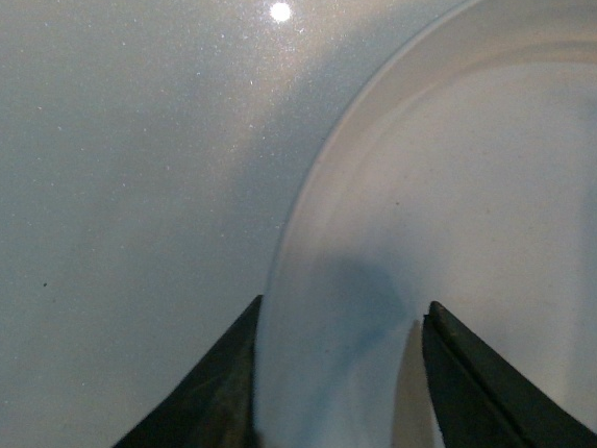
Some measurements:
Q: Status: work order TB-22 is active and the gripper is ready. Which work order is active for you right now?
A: The active work order is TB-22.
Q: How far away does the plate at [476, 231] sit from the point where this was shot (m)? Roughly is fine.
A: 0.10 meters.
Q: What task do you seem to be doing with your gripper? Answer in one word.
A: Grasping
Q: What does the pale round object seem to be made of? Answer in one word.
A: Plastic
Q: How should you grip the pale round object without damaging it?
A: Gently, by its rim
